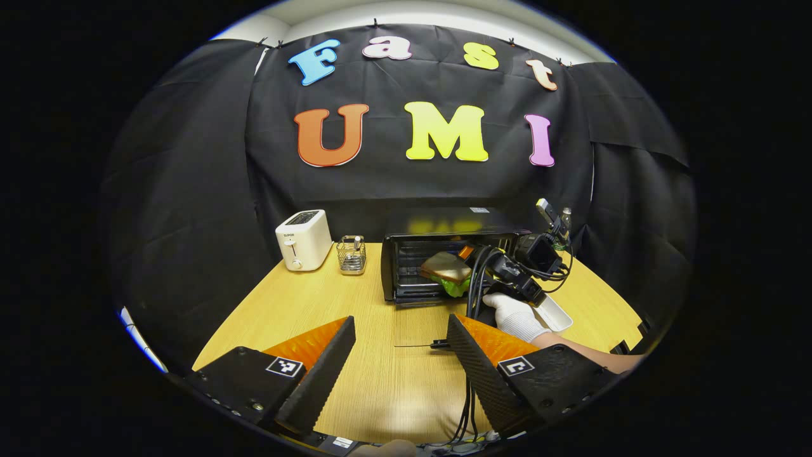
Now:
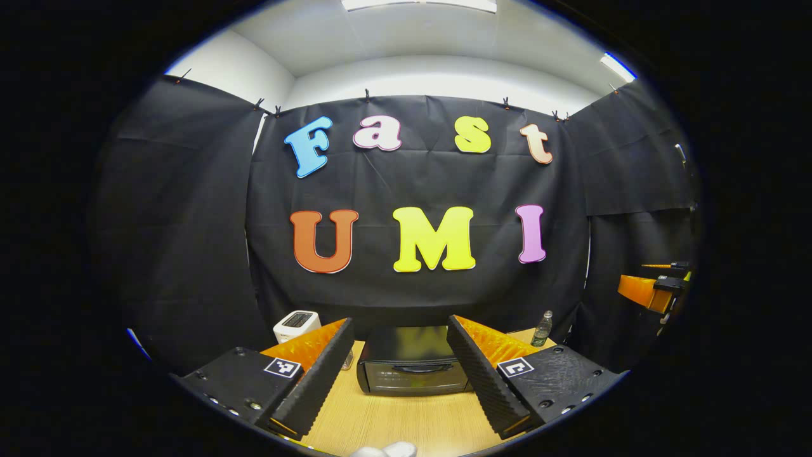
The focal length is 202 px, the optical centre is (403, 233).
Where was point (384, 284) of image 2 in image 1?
[396, 174]
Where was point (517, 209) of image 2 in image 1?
[526, 116]
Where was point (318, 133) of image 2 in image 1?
[325, 51]
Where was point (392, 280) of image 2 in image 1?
[404, 170]
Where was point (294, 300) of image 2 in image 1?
[297, 203]
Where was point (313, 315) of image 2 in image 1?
[319, 212]
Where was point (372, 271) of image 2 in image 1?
[383, 159]
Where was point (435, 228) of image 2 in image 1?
[447, 121]
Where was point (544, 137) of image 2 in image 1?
[549, 71]
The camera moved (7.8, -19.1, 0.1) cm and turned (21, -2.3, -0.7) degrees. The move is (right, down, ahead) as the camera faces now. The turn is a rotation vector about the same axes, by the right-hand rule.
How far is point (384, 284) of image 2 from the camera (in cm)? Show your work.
Same point in image 1: (396, 174)
Lens distortion: too large to triangulate
Estimated depth ~ 75.1 cm
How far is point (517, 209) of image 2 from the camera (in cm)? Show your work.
Same point in image 1: (526, 116)
Lens distortion: too large to triangulate
Estimated depth ~ 75.8 cm
